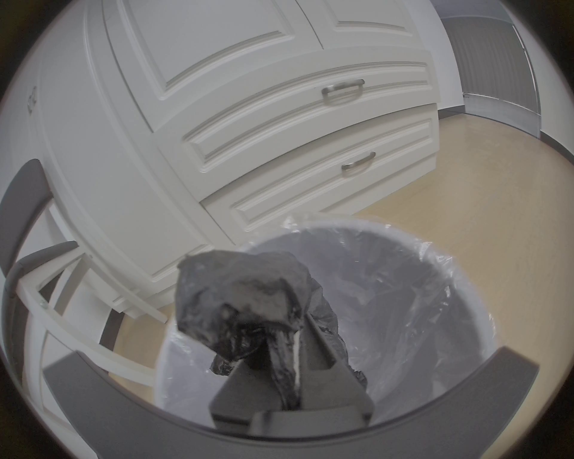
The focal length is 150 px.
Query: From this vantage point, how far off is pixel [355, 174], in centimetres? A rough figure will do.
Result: 39 cm
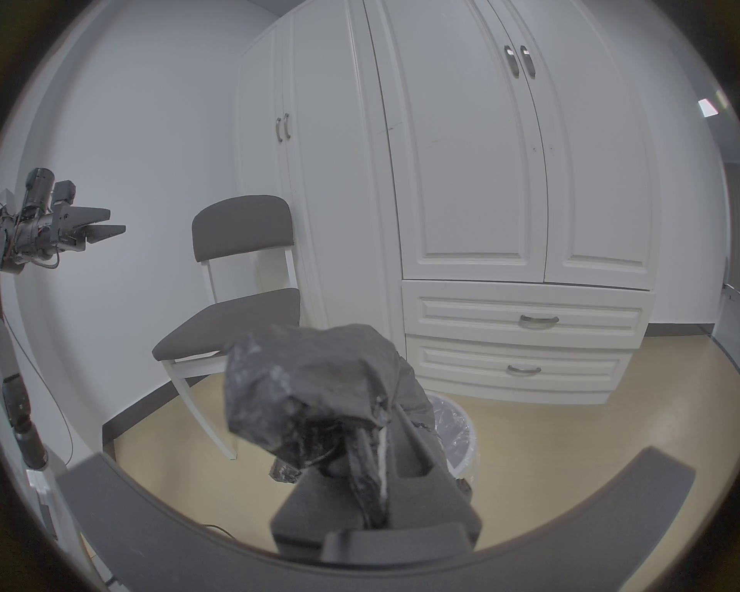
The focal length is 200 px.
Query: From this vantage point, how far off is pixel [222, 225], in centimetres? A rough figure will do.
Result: 59 cm
